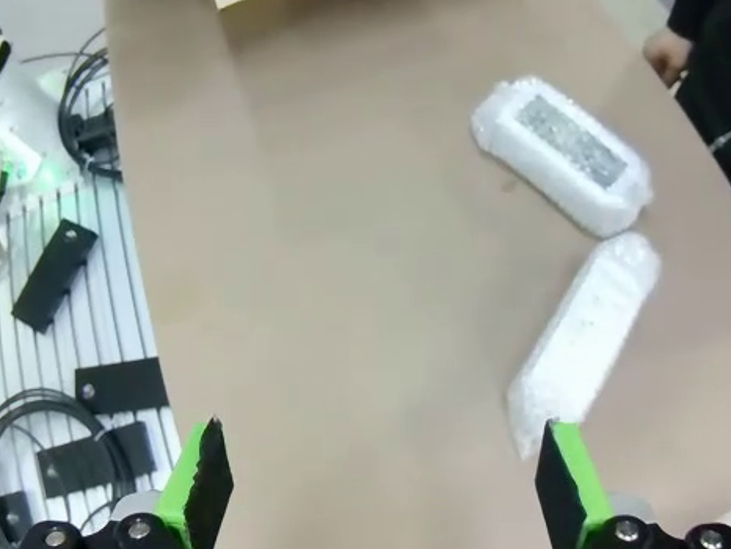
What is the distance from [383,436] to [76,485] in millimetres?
380

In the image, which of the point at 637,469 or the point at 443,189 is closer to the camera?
the point at 637,469

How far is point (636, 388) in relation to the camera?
45.1 cm

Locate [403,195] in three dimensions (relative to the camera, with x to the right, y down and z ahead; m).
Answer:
(0.036, -0.074, 0.527)

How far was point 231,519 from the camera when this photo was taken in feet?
1.410

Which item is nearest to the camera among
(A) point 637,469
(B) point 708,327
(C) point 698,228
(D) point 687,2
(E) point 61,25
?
(A) point 637,469

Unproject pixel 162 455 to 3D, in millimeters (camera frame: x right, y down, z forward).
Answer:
(-224, 201, 583)

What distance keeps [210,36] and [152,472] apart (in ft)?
1.659

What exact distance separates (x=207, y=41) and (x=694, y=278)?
1.923 feet

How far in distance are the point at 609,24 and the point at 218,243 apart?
52.0 cm

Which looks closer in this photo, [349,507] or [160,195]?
[349,507]

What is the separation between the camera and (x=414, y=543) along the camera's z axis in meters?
0.417

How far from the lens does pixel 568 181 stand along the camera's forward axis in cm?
47.5

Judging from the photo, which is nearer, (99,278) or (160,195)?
(160,195)

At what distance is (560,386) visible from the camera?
1.250 ft

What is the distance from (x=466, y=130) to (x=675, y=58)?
15.28 inches

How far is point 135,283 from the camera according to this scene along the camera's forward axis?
26.18 inches

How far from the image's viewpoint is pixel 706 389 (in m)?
0.445

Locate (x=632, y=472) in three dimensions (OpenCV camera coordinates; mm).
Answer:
(227, 167, 426)

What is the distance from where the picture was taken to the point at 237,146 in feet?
1.829

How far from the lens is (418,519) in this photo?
0.424m

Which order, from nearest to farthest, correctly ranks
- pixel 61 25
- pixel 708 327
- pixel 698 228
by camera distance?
pixel 708 327 → pixel 698 228 → pixel 61 25

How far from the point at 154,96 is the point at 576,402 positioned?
52.7 cm
